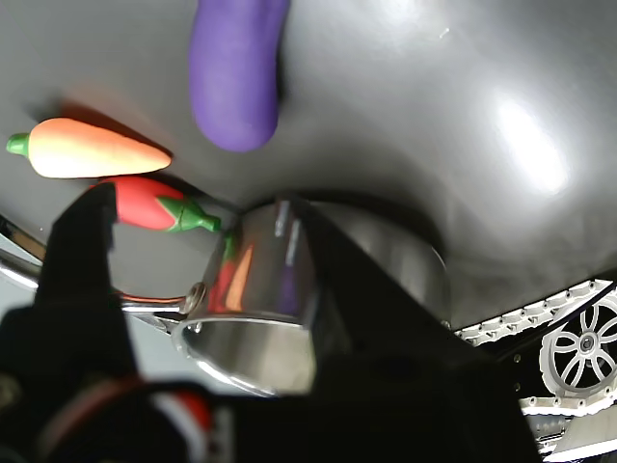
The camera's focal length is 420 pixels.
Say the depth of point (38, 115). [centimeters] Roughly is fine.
27 centimeters
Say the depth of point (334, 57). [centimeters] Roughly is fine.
19 centimeters
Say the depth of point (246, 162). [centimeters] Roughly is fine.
27 centimeters
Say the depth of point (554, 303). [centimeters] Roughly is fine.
31 centimeters
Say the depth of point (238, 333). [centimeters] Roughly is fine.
36 centimeters
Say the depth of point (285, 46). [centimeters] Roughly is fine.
19 centimeters
